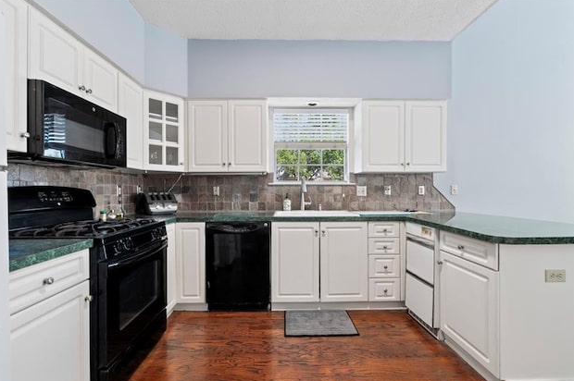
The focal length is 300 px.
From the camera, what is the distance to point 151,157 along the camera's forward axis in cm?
293

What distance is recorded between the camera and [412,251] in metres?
2.73

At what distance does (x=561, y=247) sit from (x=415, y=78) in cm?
223

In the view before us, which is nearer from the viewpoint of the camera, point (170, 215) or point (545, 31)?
point (170, 215)

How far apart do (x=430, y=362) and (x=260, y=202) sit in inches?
86.8

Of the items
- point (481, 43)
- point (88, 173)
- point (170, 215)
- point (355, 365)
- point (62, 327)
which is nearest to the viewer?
point (62, 327)

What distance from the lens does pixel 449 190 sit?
138 inches

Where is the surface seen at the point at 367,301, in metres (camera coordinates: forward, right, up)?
(2.92, 0.78, -1.09)

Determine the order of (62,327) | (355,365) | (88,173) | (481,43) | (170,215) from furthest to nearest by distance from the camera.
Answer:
(481,43)
(170,215)
(88,173)
(355,365)
(62,327)

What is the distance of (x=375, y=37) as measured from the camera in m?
3.16

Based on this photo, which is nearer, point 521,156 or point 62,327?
point 62,327

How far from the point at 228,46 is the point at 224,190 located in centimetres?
157

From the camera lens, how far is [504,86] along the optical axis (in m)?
3.67

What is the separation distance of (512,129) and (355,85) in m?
2.07

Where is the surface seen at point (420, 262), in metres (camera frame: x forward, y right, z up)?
(2.57, 1.15, -0.61)

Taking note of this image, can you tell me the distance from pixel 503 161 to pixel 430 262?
2.10 m

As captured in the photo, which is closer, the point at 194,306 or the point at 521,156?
the point at 194,306

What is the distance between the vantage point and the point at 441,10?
2715mm

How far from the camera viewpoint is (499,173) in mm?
3601

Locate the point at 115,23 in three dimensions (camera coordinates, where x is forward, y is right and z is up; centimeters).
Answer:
(238, -137, 134)

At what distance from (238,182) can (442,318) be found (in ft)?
7.79

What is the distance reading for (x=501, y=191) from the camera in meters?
3.60

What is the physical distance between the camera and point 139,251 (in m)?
1.93
